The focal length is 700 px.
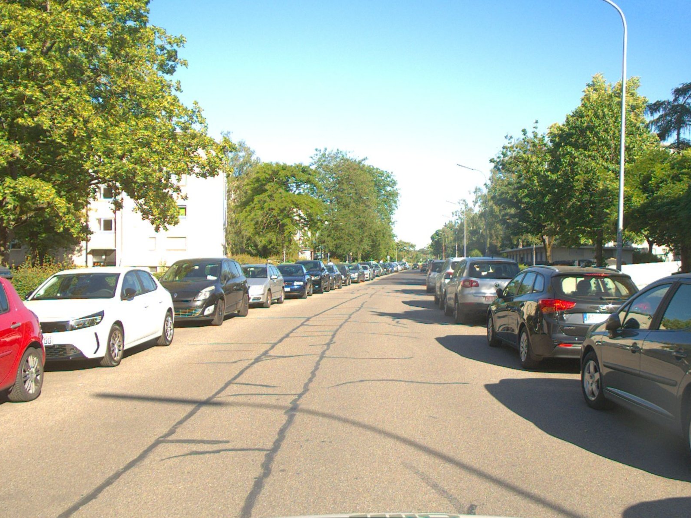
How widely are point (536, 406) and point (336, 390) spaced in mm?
2395

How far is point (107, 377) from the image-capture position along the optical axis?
33.0 ft

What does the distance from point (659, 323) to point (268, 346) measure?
27.0 feet

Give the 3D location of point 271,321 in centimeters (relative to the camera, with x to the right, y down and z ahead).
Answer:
(-197, 159, 1869)

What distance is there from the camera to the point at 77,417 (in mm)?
7427

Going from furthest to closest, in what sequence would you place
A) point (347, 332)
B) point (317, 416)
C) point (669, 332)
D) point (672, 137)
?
1. point (672, 137)
2. point (347, 332)
3. point (317, 416)
4. point (669, 332)

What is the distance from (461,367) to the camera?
10.5 meters

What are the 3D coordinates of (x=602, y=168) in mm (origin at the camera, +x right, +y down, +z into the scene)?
(8971, -3024, 24042)

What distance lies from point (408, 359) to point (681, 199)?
12.5 m

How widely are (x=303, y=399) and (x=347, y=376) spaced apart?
1522 millimetres

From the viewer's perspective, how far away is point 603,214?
76.8ft

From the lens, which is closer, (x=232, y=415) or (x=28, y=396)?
(x=232, y=415)

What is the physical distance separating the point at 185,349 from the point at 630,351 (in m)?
8.74

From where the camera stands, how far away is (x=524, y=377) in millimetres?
9670

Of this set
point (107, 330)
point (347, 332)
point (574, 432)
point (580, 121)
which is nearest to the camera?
point (574, 432)

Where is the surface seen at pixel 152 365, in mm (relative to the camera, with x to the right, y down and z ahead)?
(-3027, 1598, 11075)

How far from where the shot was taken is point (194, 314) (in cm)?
1655

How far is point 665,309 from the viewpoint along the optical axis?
6098 millimetres

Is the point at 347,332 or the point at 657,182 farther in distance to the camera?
the point at 657,182

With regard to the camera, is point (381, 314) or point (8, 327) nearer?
point (8, 327)

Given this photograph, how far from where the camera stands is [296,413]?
7.29 metres

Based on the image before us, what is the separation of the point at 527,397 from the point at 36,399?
5668mm

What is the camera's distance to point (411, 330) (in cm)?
1602
